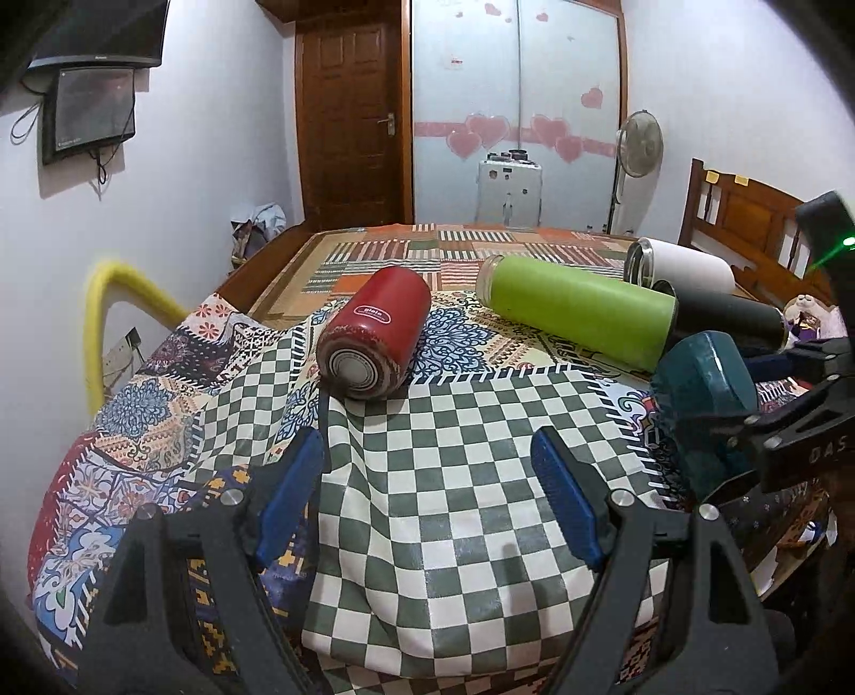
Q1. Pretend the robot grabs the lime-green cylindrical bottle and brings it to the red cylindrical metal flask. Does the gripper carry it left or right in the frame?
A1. left

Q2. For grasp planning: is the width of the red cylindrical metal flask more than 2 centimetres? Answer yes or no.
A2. Yes.

